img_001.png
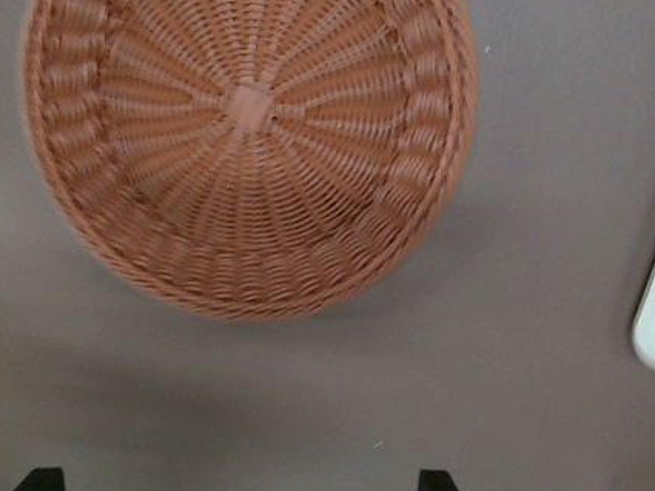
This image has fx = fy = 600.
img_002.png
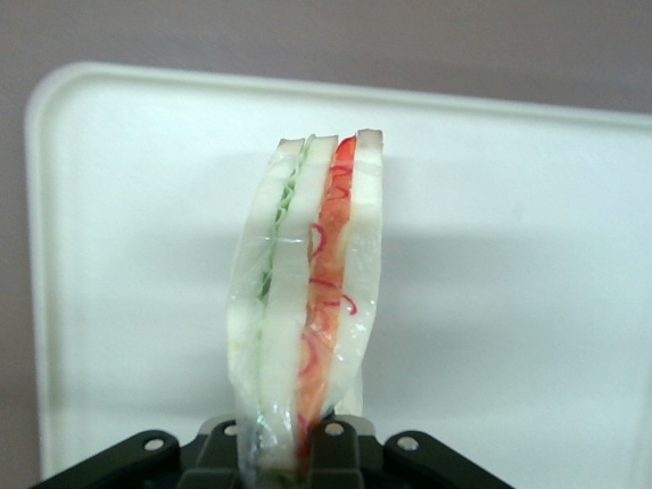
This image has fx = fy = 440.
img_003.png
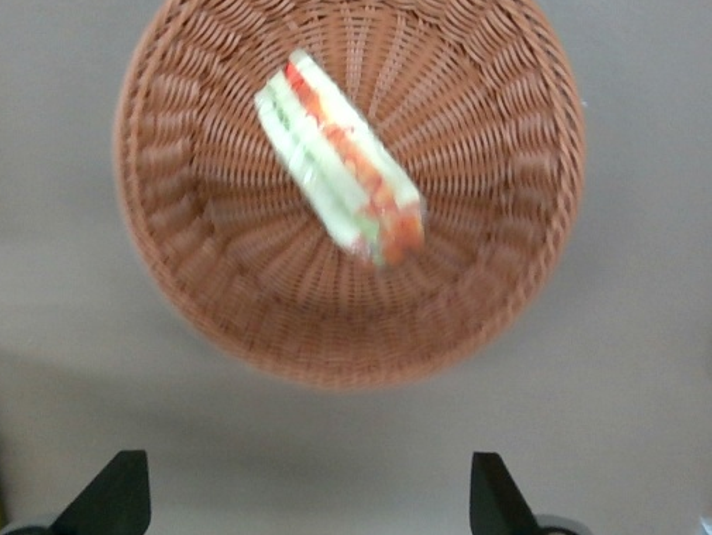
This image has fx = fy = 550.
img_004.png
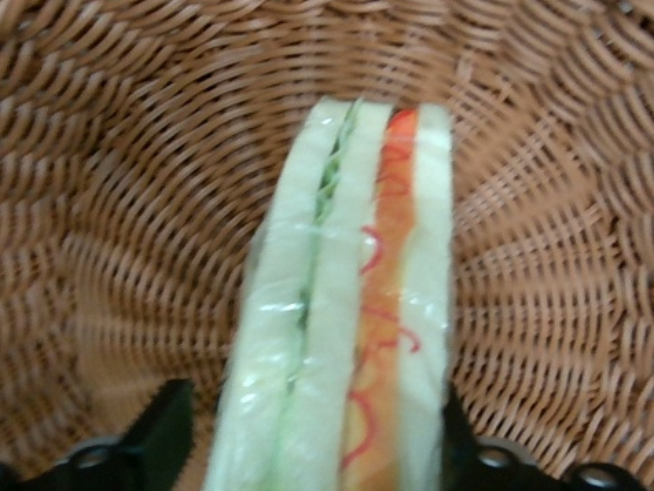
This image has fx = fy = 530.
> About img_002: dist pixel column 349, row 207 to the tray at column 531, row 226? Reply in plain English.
approx 161mm
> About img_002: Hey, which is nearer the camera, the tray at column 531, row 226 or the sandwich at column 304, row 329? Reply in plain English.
I'd say the sandwich.
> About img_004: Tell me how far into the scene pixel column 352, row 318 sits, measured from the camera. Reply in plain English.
It's about 130mm away.
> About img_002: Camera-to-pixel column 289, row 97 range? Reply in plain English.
It's 234mm away.
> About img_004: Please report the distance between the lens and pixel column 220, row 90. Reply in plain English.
Approximately 193mm.
